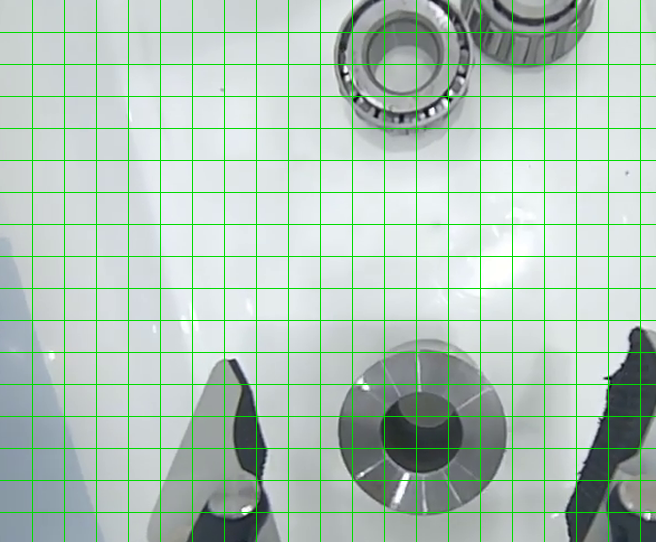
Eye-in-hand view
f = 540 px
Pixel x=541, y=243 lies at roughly 15.5 cm from the camera.
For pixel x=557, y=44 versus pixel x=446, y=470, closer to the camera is pixel x=446, y=470.
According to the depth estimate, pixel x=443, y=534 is 15.4 cm from the camera.
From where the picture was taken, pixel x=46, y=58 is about 19.5 cm away.
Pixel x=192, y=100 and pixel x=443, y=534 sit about 15.6 cm from each other.
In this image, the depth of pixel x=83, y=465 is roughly 18.3 cm.
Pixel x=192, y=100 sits 18.3 cm from the camera.
